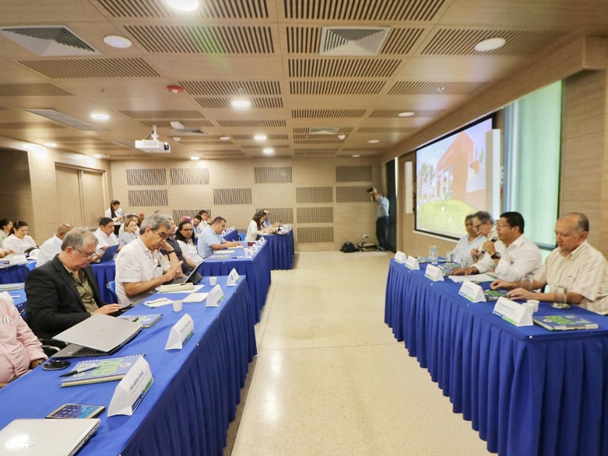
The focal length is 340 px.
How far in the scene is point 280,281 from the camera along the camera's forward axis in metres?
6.80

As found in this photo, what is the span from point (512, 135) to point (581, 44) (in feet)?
5.72

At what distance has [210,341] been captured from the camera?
203 centimetres

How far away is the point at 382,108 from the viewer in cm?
512

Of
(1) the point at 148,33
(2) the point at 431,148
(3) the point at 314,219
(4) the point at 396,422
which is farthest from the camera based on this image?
(3) the point at 314,219

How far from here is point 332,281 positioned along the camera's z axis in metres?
6.62

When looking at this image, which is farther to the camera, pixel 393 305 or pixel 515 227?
pixel 393 305

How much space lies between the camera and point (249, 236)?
23.4 ft

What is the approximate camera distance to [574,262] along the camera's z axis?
2268mm

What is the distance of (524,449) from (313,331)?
2567mm

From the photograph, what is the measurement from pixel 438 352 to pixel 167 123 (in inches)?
212

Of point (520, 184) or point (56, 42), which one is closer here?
point (56, 42)

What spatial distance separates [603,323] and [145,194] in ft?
36.1

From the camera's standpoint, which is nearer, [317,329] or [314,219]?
[317,329]

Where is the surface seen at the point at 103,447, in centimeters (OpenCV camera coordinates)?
(-59, 65, 102)

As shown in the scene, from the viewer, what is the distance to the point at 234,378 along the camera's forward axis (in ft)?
8.26

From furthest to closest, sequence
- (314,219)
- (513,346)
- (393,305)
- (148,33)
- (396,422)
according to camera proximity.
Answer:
(314,219)
(393,305)
(148,33)
(396,422)
(513,346)

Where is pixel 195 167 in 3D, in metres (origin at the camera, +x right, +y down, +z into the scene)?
(-3.28, -1.83, 10.57)

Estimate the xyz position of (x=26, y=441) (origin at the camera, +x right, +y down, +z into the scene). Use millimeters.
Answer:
(-825, 636, 1027)

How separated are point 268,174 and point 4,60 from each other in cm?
752

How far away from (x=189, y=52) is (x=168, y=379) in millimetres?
2807

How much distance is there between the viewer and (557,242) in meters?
2.32

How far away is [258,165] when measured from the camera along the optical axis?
34.7 ft
